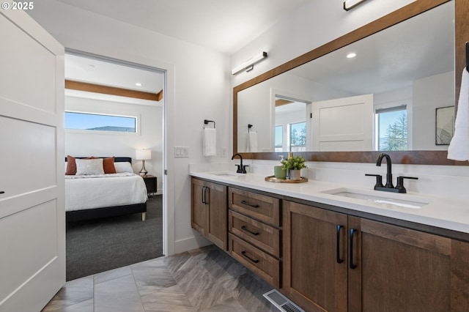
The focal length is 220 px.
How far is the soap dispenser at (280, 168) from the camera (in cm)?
186.2
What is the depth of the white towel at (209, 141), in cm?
262.5
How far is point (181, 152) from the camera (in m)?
2.529
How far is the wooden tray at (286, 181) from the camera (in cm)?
178.2
